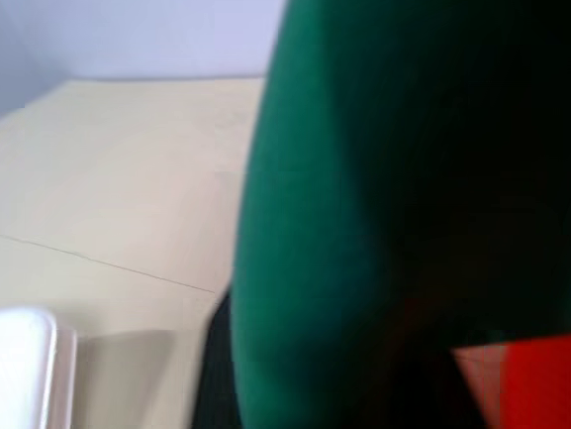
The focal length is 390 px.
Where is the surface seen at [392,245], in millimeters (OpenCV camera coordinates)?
(17, 5, 61)

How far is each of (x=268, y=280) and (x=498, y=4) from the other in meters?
0.06

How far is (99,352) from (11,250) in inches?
8.07

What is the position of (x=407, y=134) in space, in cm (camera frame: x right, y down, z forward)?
(1.9, -1.3, 6.3)

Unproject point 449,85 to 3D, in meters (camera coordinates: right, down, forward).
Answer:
(0.026, -0.021, 0.063)

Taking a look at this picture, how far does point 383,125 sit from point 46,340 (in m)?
0.25

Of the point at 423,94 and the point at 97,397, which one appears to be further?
the point at 97,397

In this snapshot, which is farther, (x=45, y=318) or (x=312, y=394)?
(x=45, y=318)

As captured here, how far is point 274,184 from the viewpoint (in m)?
0.06

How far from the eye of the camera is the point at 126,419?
209mm

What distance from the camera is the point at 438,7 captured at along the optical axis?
2.50 inches

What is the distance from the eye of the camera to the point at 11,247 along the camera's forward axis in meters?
0.38

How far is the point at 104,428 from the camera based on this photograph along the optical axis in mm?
207

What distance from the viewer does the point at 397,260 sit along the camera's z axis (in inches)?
2.39

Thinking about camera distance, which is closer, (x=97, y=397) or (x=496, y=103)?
(x=496, y=103)

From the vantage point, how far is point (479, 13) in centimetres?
6.3

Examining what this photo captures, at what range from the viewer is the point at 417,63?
0.207ft

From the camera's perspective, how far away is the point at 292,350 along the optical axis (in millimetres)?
53

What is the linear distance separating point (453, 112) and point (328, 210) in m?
0.03
